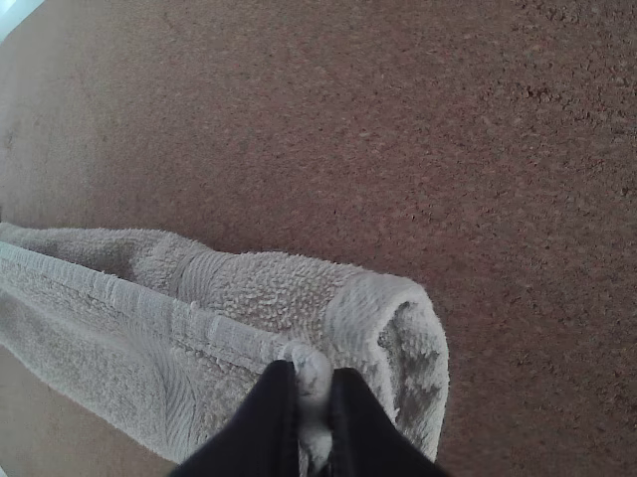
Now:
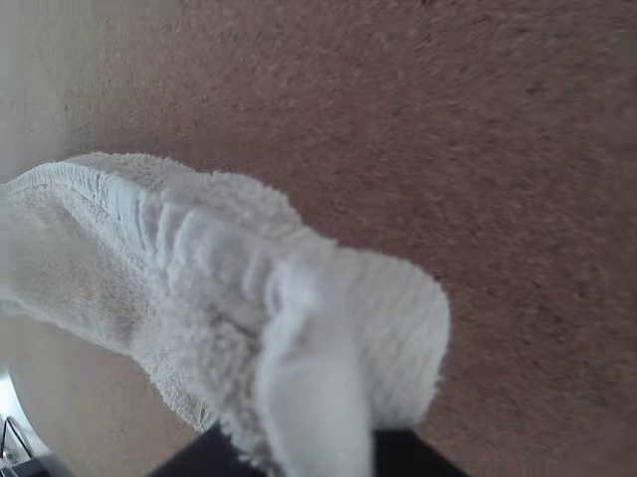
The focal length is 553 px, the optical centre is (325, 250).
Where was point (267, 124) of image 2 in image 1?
[349, 190]
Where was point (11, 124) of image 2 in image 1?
[33, 146]
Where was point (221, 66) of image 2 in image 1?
[304, 123]
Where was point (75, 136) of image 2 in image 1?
[110, 171]
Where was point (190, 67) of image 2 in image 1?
[267, 119]
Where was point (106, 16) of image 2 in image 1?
[170, 50]
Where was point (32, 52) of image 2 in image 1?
[71, 73]
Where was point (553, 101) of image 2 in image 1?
out of view
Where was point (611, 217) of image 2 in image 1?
out of view
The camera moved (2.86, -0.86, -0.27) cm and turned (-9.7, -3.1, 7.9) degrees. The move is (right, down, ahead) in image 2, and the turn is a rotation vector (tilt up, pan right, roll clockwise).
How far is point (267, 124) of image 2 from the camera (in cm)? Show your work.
In image 1: (349, 190)
Lens distortion: small
With the camera's turn undone = (349, 190) rotated by (9.7, 3.1, -7.9) degrees = (365, 87)
Shift in x = 365 − 267 = 98 px
Pixels from centre = 365 − 325 = 40 px
Depth = (focal length × move right − pixels from centre × move ahead) / shift = (553 × 2.86 − 40 × (-0.27)) / 98 = (1581.58 − (-10.8)) / 98 = 1592.38 / 98 = 16.2 cm
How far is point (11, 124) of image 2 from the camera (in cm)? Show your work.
In image 1: (33, 146)
Lens distortion: too large to triangulate
Estimated depth ≈ 32.5 cm
